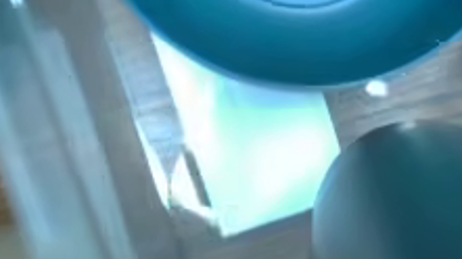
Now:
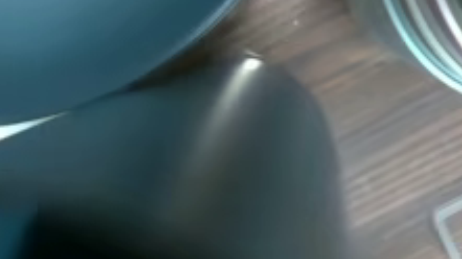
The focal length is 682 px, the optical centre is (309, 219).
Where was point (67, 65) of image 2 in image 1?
[327, 71]
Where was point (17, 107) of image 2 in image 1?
[306, 88]
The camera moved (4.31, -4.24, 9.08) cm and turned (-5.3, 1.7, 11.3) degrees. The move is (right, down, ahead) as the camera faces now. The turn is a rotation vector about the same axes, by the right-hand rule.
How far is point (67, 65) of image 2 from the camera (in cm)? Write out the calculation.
Same point in image 1: (327, 71)
Lens distortion: small
With the camera's turn undone = (327, 71) rotated by (5.3, -1.7, -11.3) degrees = (271, 5)
Shift in x = 271 - 67 = 204 px
Pixels from centre = 271 - 309 = -38 px
Depth = (focal length * move right - pixels from centre * move ahead) / shift = (682 * 4.31 - (-38) * 9.08) / 204 = (2939.42 - (-345.04)) / 204 = 3284.46 / 204 = 16.1 cm
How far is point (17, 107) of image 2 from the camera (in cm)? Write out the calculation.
Same point in image 1: (306, 88)
Lens distortion: small
With the camera's turn undone = (306, 88) rotated by (5.3, -1.7, -11.3) degrees = (253, 27)
Shift in x = 253 - 17 = 236 px
Pixels from centre = 253 - 309 = -56 px
Depth = (focal length * move right - pixels from centre * move ahead) / shift = (682 * 4.31 - (-56) * 9.08) / 236 = (2939.42 - (-508.48)) / 236 = 3447.9 / 236 = 14.6 cm
